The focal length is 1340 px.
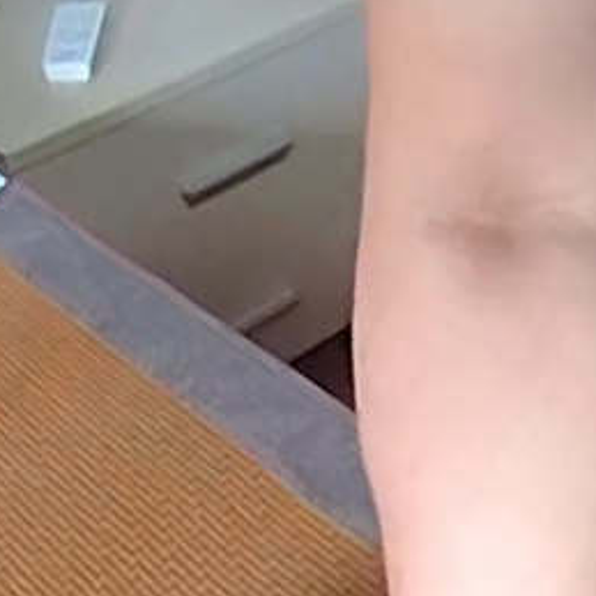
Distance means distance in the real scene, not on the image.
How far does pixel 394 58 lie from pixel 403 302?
65 millimetres

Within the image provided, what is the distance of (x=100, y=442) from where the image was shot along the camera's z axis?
26.40 inches

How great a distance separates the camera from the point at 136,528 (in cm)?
62.6

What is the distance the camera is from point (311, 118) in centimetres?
122.8

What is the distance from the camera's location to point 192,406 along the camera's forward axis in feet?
2.243

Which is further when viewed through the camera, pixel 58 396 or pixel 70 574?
pixel 58 396

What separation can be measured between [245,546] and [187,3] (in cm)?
67.3

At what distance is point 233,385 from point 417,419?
338 mm

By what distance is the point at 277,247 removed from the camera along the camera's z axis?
1242mm

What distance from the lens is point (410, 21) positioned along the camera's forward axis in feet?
1.114

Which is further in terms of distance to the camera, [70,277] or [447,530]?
[70,277]

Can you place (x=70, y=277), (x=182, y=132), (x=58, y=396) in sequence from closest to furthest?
(x=58, y=396) < (x=70, y=277) < (x=182, y=132)

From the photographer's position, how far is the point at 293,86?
1200 mm

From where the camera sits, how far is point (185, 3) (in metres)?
1.168

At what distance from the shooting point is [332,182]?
1.262m

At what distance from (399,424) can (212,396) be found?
333mm

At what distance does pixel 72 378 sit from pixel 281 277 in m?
0.557

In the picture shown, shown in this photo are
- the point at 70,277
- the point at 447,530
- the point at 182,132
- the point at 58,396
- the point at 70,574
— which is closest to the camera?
the point at 447,530

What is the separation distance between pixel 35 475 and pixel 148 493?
0.059m

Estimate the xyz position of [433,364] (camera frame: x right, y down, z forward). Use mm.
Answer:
(35, 17, 356)

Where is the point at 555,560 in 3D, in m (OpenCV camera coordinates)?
(0.065, 0.067, 0.354)

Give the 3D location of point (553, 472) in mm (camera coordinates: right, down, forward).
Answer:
(65, 45, 355)

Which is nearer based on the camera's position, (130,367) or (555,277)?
(555,277)
